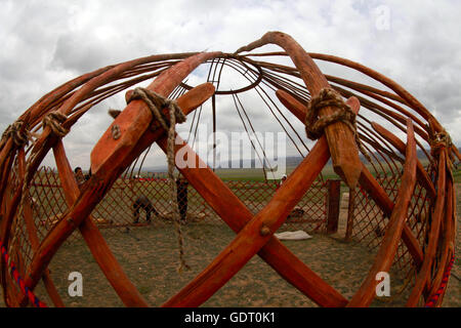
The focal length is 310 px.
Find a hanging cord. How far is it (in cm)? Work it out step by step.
Pixel: (173, 118)
Opposite edges: (157, 93), (187, 268)
Size in pixels = √((187 - 157)² + (268 - 93)²) = 178 px
Physical size ≈ 36.3 cm
Depth = focal length × physical size / size in pixels = 310 × 36.3 / 178 = 63.2 cm
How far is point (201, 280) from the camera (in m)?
0.62
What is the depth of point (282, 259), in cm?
64.2
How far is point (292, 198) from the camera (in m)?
0.64
